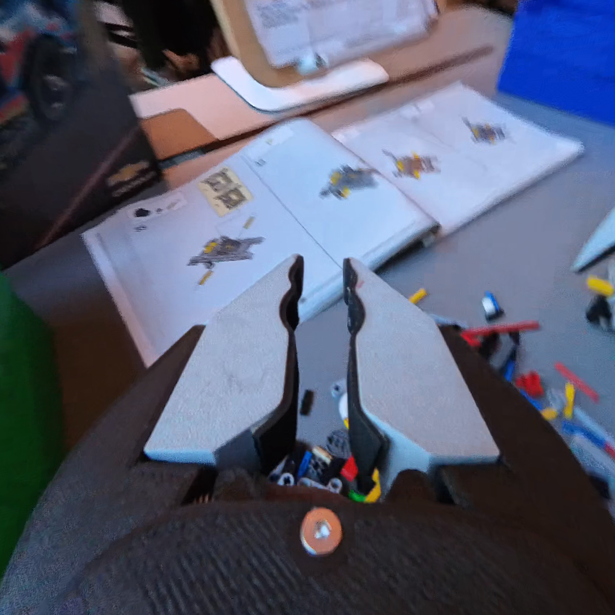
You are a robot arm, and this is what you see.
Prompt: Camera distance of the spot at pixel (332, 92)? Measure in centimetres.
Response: Around 46.4 centimetres.

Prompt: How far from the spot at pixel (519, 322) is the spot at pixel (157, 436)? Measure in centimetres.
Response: Around 27.9 centimetres.

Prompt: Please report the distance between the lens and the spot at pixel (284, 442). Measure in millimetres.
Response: Around 76 millimetres.

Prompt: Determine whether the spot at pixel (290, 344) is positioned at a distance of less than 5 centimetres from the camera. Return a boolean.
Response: False

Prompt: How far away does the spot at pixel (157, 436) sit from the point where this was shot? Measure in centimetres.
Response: Around 7.0 centimetres.

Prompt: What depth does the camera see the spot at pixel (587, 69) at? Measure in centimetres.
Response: Around 39.8 centimetres.

